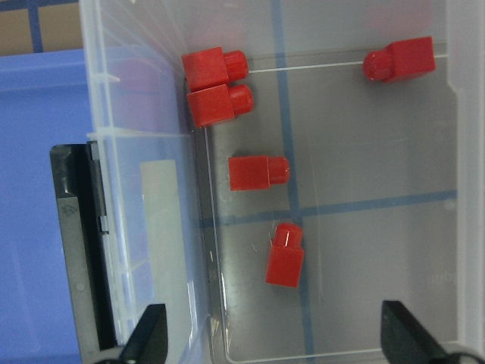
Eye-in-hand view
| move to the red block at pixel [406, 60] in tool frame | right by 13.4 cm, then up by 15.0 cm, then forward by 17.8 cm |
